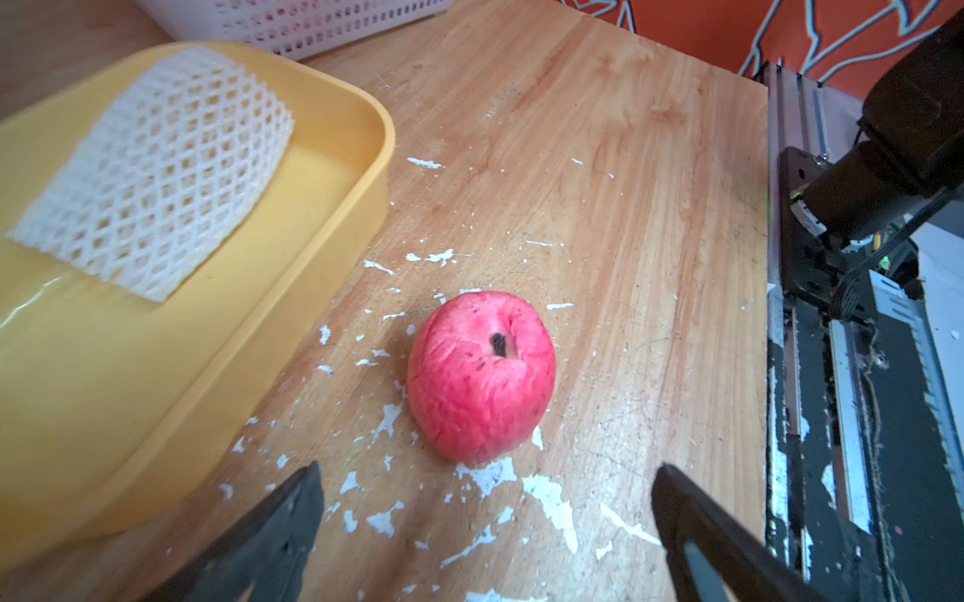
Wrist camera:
Question: Would nudging the camera leftward bring the larger basket at 296,28 closer to the middle of the view?
Answer: yes

Question: If the yellow tub at 135,383 were pushed directly toward the centre of the photo, which way would it move in the image, right or left?
Answer: right

Question: From which side should air be blown at the yellow tub at 135,383 to move it away from the photo's middle, right or left?
Answer: right

